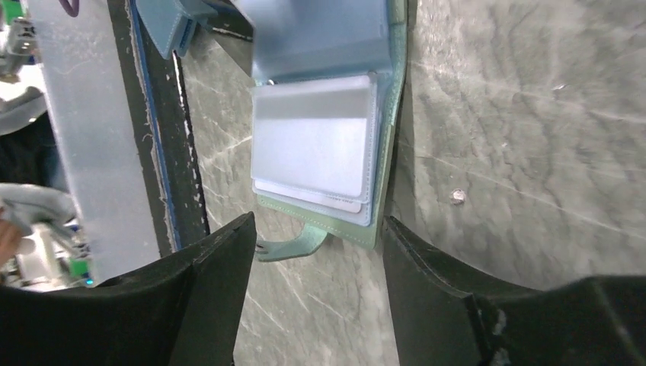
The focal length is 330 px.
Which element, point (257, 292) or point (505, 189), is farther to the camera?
point (257, 292)

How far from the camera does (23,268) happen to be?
0.799 meters

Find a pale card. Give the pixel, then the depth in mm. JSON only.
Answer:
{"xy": [312, 145], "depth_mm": 177}

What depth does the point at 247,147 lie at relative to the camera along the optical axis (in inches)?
9.27

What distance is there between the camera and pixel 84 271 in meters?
0.734

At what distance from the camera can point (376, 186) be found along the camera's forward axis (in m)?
0.154

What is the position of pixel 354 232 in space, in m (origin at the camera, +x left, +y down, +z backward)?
(-0.013, 0.026, -0.167)

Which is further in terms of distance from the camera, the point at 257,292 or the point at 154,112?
the point at 154,112

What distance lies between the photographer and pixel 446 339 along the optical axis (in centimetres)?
6.6

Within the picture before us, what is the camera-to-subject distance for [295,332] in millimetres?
241

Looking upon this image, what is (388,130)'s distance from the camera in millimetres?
148

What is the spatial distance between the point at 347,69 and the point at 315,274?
0.420 feet

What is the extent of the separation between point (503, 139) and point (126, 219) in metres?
0.470

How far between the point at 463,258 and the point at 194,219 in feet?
0.822

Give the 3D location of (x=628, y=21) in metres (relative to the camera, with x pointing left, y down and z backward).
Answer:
(-0.089, -0.047, -0.098)

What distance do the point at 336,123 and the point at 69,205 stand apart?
1.028m

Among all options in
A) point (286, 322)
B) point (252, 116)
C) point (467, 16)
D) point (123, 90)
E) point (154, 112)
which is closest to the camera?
point (467, 16)

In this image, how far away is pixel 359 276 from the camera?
0.189 meters
